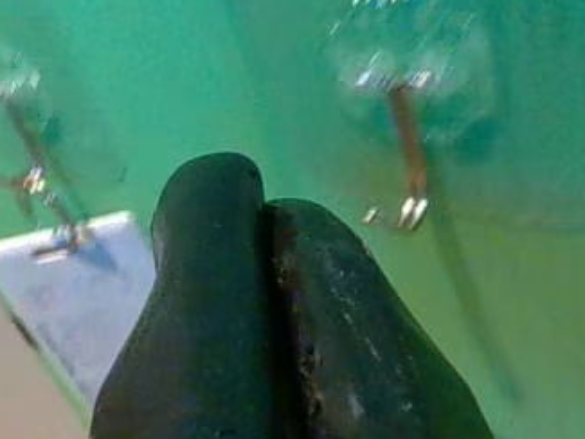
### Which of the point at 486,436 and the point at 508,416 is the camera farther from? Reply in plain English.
The point at 508,416 is deeper.

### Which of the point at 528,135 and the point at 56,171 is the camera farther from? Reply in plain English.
The point at 56,171 is deeper.

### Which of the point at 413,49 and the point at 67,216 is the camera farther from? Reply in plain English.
The point at 67,216 is deeper.

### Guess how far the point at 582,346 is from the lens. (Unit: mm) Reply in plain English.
I'd estimate 138 mm.

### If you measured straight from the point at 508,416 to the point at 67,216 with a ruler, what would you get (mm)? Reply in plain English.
Just about 119 mm.

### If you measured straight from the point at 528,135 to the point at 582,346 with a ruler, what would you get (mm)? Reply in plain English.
About 46 mm, straight-line.

